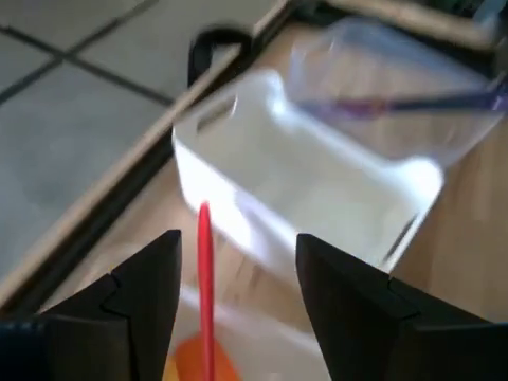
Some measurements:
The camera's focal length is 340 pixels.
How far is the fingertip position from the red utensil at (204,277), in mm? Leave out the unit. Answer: 118
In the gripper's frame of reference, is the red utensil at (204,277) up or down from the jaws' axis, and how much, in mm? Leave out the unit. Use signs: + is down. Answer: 71
